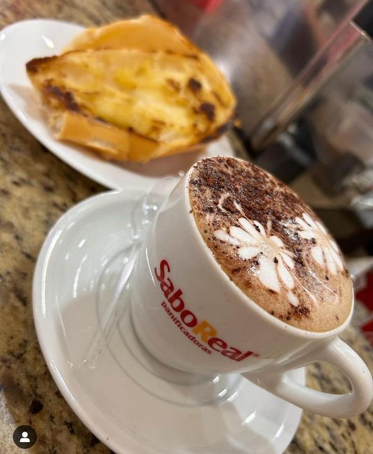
The surface at (x=331, y=72) has a depth from the camera of 434 mm.
The toasted bread at (x=133, y=91) appears at a camera distance of 388 mm.
Looking through the camera, the surface at (x=9, y=125) is about 347 mm away.
The distance from the camera to the surface at (x=174, y=56) is 420 mm.
